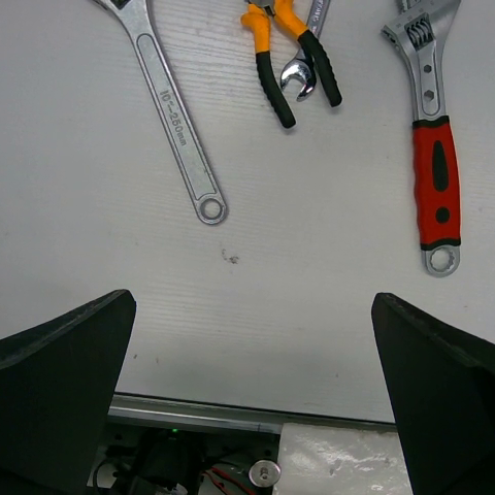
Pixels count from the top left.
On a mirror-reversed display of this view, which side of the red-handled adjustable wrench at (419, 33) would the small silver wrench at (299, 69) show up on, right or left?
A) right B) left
A)
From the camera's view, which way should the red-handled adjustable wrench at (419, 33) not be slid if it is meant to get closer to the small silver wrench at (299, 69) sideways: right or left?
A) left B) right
B)
